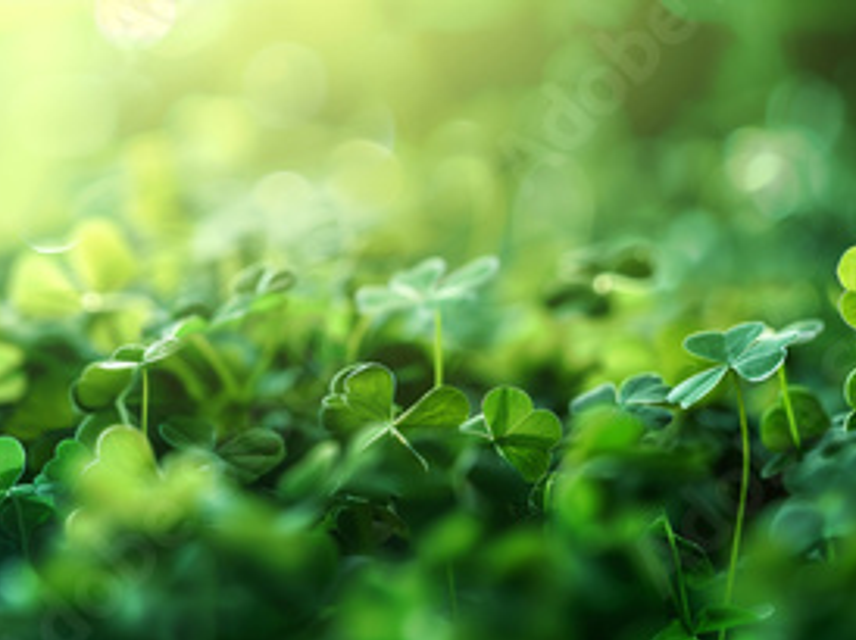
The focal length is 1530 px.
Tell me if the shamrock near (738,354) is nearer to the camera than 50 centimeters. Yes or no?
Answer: Yes.
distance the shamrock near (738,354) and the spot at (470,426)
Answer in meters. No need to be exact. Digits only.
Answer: 0.05
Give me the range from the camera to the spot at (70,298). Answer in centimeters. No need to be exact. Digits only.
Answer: 30
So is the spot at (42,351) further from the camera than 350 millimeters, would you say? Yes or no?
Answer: No.
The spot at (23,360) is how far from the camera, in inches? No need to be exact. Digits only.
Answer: 11
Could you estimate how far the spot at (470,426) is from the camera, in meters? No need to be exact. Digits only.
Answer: 0.23
